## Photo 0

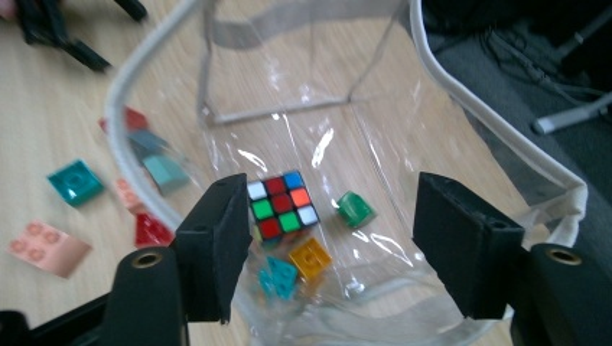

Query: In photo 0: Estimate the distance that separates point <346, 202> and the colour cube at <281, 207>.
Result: ~3.1 inches
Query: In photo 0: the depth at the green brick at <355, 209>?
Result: ~12.8 inches
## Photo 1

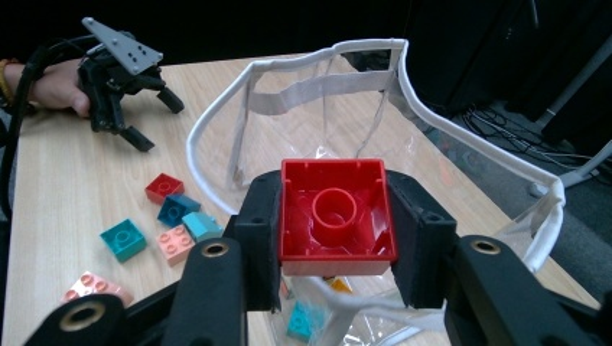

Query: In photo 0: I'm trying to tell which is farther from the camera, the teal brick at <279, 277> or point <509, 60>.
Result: point <509, 60>
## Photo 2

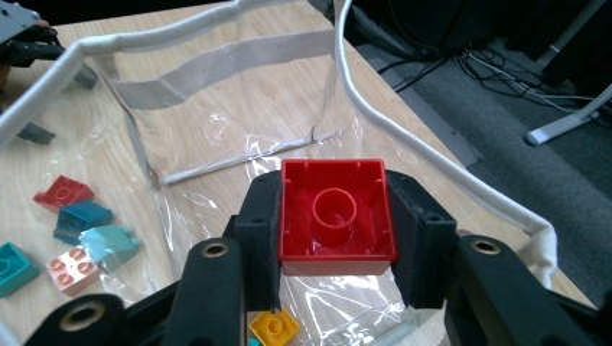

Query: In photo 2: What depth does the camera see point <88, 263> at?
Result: ~10.6 inches
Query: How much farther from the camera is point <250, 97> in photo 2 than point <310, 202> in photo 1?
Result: 13.0 inches
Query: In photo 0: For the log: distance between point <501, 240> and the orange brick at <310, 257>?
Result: ~9.9 inches
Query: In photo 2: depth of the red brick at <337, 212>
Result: ~4.0 inches
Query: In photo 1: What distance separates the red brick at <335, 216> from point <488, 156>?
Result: ~6.9 inches
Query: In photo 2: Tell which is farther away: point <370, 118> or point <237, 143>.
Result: point <237, 143>
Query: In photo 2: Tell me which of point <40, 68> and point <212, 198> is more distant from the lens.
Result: point <40, 68>
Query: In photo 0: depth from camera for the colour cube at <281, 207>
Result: ~11.2 inches
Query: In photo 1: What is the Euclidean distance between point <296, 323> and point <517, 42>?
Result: ~68.9 inches
